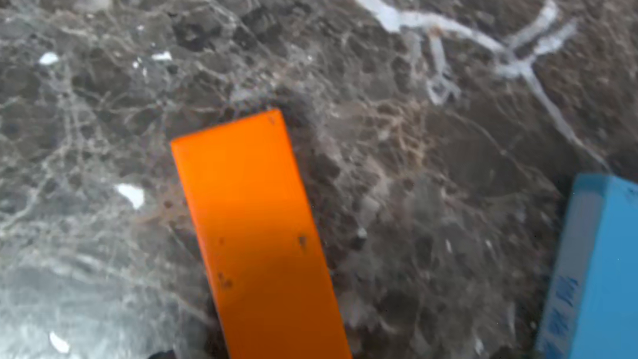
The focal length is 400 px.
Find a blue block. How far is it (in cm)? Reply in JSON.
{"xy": [595, 345], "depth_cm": 11.3}
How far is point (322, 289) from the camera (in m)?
0.104
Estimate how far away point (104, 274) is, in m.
0.107
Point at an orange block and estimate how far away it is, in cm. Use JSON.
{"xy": [247, 198], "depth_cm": 10.1}
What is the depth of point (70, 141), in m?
0.107
